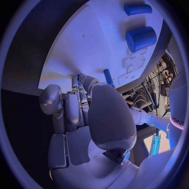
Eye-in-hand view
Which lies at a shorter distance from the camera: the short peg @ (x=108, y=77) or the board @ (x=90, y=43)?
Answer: The board is nearer.
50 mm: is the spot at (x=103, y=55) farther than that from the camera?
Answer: Yes.
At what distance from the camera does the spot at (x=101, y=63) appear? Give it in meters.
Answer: I'd estimate 0.126 m.
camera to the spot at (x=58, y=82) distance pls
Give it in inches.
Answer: Estimated at 5.9 in.
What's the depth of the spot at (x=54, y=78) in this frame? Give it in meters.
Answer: I'd estimate 0.129 m.
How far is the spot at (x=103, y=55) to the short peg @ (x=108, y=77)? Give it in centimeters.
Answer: It's about 4.5 cm.
